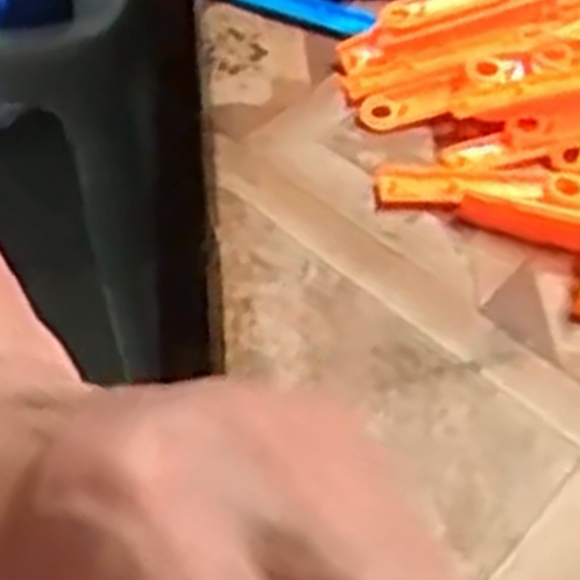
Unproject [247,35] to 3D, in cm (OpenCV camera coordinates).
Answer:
(-1.6, -10.0, 49.4)

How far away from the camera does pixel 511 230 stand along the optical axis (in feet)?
1.39

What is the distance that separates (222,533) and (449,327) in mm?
218

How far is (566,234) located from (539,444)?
0.08m

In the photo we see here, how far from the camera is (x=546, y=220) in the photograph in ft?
1.36

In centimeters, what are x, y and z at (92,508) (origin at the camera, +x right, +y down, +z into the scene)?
(-2.8, 3.1, 18.3)

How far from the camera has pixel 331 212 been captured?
428 mm

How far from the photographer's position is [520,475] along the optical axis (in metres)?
0.36

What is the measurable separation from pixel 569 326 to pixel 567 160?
0.236 ft

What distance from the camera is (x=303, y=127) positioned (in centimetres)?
45.6

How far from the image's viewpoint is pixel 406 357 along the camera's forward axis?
0.39m

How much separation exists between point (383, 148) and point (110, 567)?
0.29m

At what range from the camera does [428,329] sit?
395mm

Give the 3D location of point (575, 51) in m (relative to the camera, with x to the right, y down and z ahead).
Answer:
(0.101, -0.085, 0.457)

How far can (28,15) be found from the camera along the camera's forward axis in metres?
1.01

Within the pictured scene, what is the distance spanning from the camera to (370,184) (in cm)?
43.6
